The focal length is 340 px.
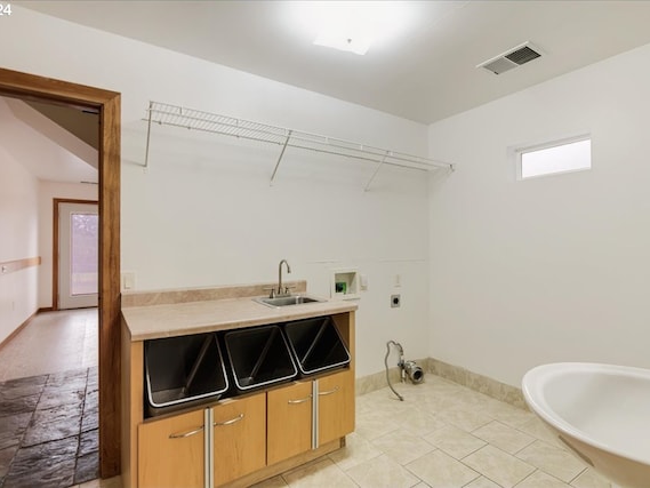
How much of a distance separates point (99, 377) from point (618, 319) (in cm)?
320

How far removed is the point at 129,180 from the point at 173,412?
1310 mm

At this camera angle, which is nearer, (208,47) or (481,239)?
(208,47)

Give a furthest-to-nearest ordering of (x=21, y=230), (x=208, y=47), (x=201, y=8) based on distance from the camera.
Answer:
(x=21, y=230), (x=208, y=47), (x=201, y=8)

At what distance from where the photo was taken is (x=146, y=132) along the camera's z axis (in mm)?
2023

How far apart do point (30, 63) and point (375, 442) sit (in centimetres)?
293

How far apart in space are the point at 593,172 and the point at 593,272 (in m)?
0.69

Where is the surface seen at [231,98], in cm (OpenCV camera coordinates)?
(-65, -101, 233)

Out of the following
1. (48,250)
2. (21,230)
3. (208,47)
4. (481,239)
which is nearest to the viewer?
(208,47)

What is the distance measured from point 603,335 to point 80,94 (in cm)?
354

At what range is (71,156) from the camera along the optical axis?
4670 mm

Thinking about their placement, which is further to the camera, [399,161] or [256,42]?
[399,161]

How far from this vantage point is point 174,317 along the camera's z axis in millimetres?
1733

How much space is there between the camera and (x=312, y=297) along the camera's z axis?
2.39m

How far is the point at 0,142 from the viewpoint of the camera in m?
4.05

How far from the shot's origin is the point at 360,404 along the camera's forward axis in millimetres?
2725

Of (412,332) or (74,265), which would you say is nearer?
(412,332)

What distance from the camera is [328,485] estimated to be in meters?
1.80

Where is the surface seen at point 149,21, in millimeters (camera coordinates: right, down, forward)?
(-960, -1216, 1834)

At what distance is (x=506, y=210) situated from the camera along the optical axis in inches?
110

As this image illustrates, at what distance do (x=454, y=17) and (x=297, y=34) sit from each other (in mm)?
858

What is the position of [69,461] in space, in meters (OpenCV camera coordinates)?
(-1.53, 1.30, 2.01)

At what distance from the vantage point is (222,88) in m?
2.29
